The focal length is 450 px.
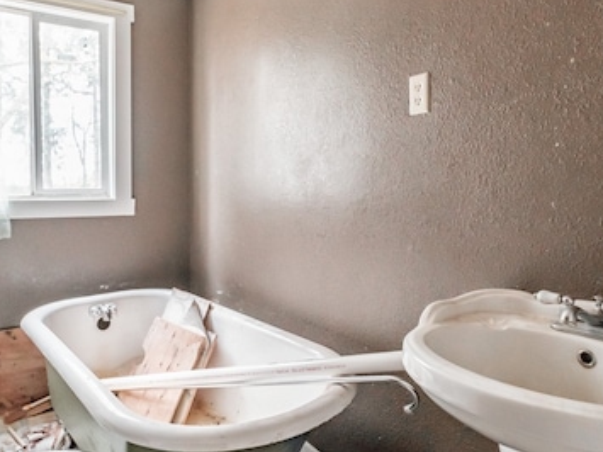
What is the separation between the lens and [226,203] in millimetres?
2441

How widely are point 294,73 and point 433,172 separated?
82 cm

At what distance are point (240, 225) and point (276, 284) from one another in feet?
1.34

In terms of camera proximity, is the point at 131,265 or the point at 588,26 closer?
the point at 588,26

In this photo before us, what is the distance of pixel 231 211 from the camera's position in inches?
94.5

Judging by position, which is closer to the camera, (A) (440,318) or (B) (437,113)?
(A) (440,318)

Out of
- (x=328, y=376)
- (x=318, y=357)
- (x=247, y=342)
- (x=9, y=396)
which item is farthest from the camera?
(x=9, y=396)

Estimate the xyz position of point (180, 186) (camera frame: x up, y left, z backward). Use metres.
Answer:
(0.26, 0.76, -2.77)

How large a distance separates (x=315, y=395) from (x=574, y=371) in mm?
735

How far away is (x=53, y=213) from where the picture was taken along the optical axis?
7.72 ft

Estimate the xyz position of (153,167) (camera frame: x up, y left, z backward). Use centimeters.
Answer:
(36, 90, -267)

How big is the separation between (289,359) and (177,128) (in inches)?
65.5

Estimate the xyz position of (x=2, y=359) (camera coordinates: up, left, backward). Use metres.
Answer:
(-0.67, 1.53, -2.27)

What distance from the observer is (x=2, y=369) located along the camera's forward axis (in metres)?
2.27

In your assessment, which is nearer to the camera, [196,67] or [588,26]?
[588,26]

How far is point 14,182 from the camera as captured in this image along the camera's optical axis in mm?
2292

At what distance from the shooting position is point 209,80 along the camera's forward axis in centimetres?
253

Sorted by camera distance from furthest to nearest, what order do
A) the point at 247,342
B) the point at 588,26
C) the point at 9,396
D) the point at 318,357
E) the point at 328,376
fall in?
the point at 9,396
the point at 247,342
the point at 318,357
the point at 328,376
the point at 588,26

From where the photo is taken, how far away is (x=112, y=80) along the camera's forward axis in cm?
250

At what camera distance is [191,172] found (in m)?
2.76

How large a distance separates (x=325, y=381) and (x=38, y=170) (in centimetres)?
198

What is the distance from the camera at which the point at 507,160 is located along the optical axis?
1202 millimetres

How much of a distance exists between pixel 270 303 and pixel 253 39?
1.26 meters
